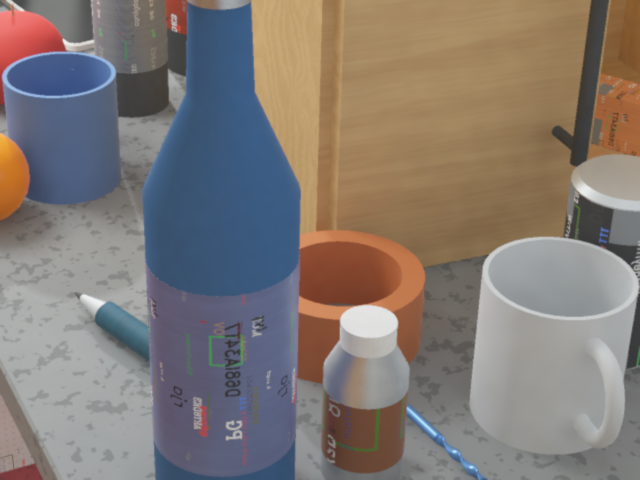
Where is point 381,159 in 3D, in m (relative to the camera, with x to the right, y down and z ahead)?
(0.040, -0.052, 0.906)

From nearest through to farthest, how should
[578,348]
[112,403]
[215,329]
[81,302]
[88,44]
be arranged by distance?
[215,329] → [578,348] → [112,403] → [81,302] → [88,44]

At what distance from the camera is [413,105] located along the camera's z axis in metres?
0.895

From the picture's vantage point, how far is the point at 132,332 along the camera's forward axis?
2.841 ft

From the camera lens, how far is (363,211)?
3.022 feet

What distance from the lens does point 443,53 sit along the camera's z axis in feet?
2.900

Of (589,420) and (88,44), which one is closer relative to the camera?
(589,420)

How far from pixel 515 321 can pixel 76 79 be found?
450 millimetres

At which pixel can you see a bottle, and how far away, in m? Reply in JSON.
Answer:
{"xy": [364, 399], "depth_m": 0.733}

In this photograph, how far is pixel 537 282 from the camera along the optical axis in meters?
0.840

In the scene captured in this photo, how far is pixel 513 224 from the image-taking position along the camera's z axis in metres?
0.976

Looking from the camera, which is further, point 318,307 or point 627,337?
point 318,307

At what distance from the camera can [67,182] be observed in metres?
1.023

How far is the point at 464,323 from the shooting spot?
912mm

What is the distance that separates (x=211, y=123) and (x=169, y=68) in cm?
62.1

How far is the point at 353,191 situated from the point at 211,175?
28.2cm

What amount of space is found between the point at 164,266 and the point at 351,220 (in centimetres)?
27.6

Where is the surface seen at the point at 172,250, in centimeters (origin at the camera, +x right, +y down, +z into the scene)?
(-6.9, 0.5, 65.4)
